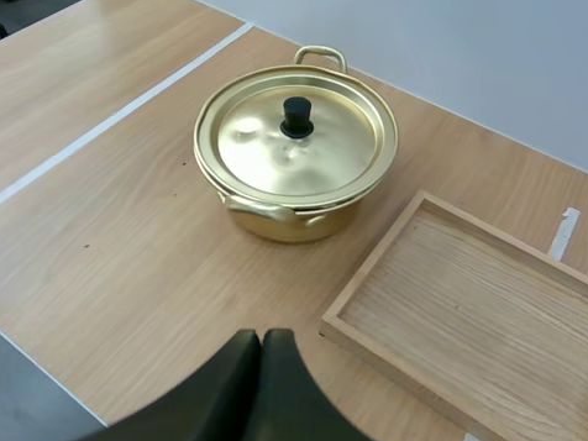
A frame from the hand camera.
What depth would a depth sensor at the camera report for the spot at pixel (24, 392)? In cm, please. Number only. 104.1
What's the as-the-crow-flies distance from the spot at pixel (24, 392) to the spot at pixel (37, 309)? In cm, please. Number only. 81.5
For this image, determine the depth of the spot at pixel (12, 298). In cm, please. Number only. 38.7
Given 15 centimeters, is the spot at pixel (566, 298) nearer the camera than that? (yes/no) no
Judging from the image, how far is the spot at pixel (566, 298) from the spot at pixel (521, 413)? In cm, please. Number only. 10.9
